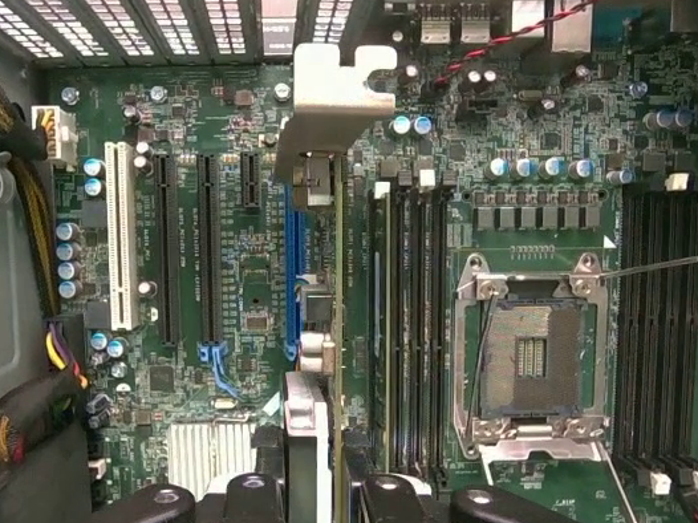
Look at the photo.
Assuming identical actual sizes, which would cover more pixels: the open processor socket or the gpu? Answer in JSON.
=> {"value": "the gpu"}
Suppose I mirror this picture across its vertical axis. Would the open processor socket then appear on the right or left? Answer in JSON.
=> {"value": "left"}
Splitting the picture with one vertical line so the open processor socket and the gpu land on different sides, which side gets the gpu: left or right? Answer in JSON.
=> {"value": "left"}
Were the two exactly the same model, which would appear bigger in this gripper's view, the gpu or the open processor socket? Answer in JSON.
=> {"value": "the gpu"}
